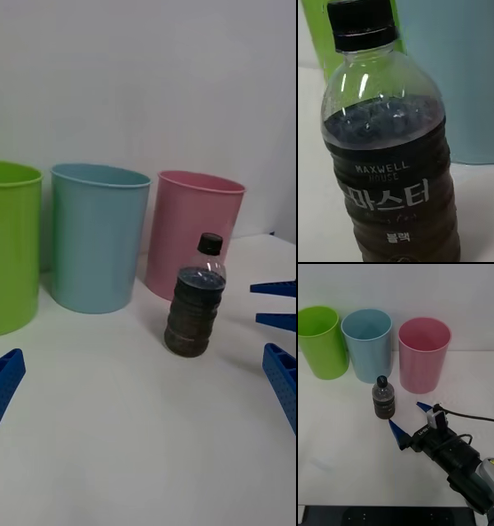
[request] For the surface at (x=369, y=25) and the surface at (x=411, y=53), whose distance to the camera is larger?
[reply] The surface at (x=411, y=53).
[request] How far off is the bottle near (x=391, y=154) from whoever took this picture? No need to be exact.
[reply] 7 inches.
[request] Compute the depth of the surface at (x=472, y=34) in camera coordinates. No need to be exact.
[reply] 11 inches.
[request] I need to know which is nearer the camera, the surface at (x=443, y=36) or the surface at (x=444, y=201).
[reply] The surface at (x=444, y=201).
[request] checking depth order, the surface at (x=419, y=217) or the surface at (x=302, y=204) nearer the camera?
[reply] The surface at (x=419, y=217).
